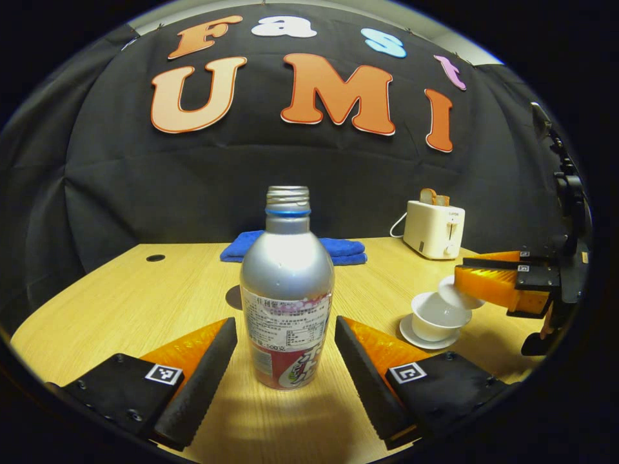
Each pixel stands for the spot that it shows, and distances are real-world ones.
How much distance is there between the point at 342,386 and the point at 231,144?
0.555 meters

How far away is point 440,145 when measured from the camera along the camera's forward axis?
1.877ft

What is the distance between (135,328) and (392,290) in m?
0.400

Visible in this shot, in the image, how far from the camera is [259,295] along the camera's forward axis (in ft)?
0.324

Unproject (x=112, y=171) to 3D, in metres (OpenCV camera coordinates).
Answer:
(-0.546, -0.205, 0.357)

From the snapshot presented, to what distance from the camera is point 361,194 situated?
0.589 meters

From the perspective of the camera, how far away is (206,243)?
21.18 inches

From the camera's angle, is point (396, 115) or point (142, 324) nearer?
point (142, 324)

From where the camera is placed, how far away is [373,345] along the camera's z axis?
0.332ft

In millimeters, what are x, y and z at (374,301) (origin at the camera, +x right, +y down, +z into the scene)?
(103, 120, 290)

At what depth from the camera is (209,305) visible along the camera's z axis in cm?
25.6

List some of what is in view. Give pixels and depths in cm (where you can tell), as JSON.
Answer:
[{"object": "lid", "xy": [455, 295]}, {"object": "wooden table", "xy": [138, 303], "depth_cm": 21.6}, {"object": "uncovered white teacup", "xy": [438, 317]}, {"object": "silver water bottle", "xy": [286, 290]}]

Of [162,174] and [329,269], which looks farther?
[162,174]

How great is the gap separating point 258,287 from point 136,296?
0.976ft

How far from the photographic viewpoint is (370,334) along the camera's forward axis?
4.46 inches

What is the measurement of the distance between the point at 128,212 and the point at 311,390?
643 mm

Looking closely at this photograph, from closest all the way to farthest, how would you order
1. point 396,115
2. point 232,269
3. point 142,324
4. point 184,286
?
1. point 142,324
2. point 184,286
3. point 232,269
4. point 396,115

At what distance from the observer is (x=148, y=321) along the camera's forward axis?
0.185 meters
